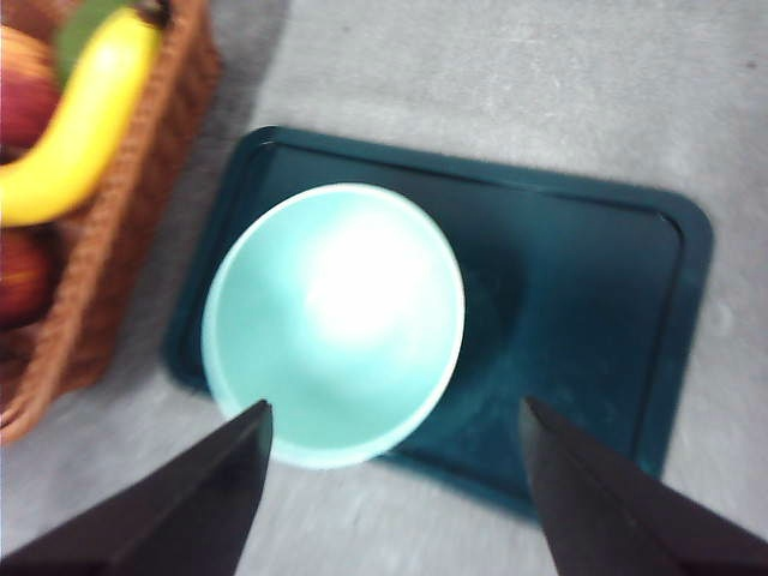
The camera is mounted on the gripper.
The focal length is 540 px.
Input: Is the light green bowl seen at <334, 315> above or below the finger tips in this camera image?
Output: In the camera image, the light green bowl seen at <334, 315> is above the finger tips.
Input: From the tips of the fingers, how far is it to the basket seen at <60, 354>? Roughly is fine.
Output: The fingertips are 23 cm from the basket seen at <60, 354>.
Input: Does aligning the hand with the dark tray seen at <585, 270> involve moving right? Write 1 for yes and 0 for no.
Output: 1
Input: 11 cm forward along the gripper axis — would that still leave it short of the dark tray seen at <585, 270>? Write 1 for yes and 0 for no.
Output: 1
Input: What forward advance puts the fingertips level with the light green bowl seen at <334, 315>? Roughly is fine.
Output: About 17 cm, forward only.
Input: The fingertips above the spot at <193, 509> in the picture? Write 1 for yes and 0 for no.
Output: 1.
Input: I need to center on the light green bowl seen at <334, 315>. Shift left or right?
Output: That's left.
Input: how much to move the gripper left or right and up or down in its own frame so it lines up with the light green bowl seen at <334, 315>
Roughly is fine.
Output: To line the gripper up with the light green bowl seen at <334, 315> in its own frame, it should move 3 cm left and 5 cm down.
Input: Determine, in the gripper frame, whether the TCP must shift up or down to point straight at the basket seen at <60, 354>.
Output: In the gripper frame, pointing straight at the basket seen at <60, 354> requires the gripper to move down.
